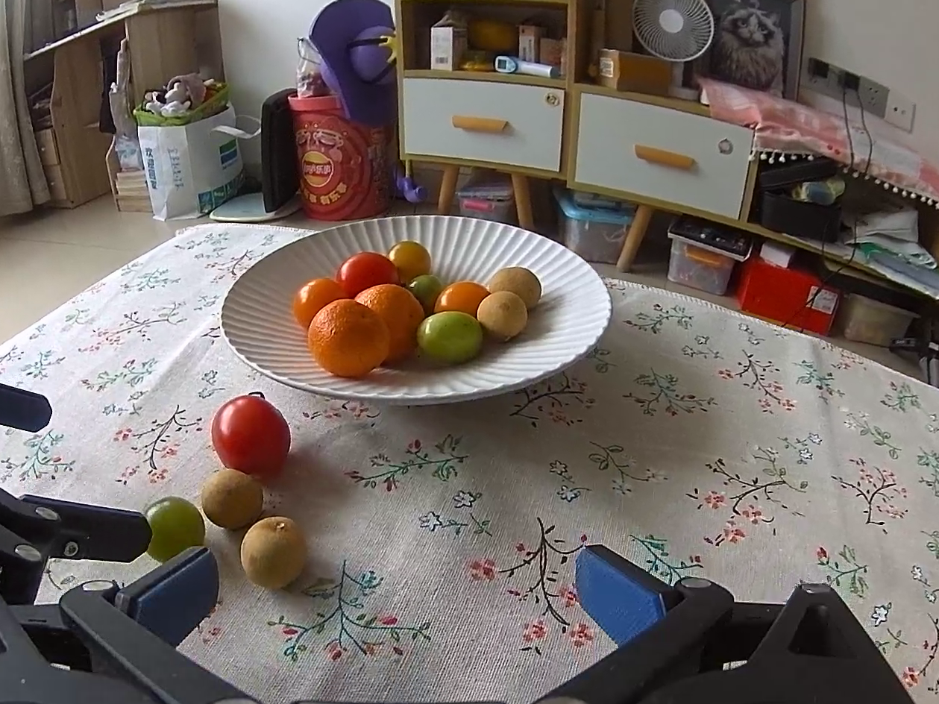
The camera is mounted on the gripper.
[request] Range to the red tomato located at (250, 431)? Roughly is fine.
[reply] The camera is 22 cm from the red tomato located at (250, 431).
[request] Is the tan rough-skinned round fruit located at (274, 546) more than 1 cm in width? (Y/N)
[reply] Y
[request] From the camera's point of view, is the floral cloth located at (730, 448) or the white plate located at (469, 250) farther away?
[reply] The white plate is farther.
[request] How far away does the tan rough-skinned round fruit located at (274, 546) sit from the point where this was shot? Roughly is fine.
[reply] Somewhere near 19 cm.
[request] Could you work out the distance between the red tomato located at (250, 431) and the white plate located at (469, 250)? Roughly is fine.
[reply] ~20 cm
